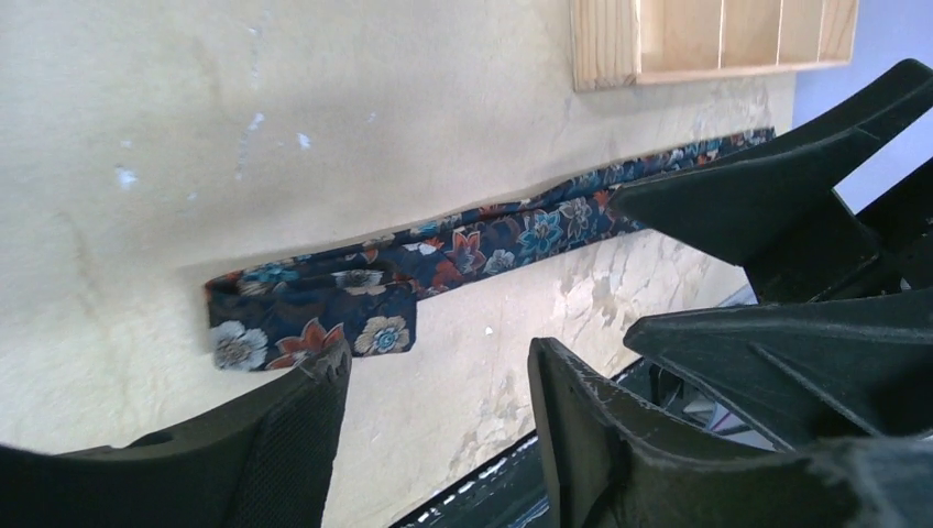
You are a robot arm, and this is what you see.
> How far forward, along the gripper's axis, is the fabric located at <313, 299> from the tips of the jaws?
~4.1 cm.
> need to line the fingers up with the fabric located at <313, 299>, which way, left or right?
Left.
